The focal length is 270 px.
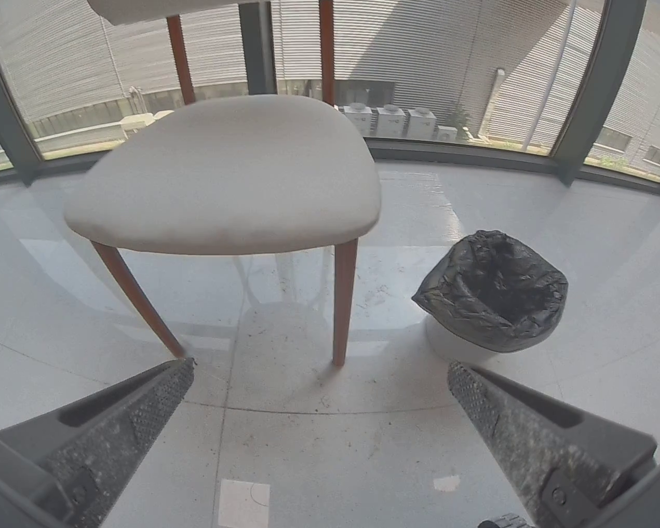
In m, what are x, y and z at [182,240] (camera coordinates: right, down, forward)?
(-0.135, -0.020, 0.227)

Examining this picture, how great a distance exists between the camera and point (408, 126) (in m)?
1.05

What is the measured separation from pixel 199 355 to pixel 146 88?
1054 millimetres

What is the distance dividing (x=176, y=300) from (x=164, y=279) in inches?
3.71

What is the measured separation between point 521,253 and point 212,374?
0.69m

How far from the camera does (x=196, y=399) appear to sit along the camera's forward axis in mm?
518

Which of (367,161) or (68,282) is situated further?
(68,282)

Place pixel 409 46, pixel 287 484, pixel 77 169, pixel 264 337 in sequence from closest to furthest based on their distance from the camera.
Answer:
pixel 287 484 < pixel 264 337 < pixel 409 46 < pixel 77 169

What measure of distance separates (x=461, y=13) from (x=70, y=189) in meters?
1.84

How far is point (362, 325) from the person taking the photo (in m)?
0.64

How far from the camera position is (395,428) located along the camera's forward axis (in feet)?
1.67

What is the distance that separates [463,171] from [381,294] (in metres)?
0.76

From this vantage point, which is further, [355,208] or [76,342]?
[76,342]

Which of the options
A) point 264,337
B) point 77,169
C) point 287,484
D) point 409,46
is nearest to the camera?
point 287,484

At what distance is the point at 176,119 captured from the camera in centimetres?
37.9

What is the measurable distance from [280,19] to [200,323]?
980mm

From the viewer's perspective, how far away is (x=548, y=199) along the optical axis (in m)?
1.01

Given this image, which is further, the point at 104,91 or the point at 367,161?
the point at 104,91

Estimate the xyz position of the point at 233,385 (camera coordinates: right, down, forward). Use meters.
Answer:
(-0.205, 0.267, 0.544)

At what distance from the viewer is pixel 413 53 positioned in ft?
2.64

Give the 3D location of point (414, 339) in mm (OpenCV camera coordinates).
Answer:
(199, 180, 619)

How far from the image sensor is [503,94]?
92.1cm

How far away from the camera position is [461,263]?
452 millimetres
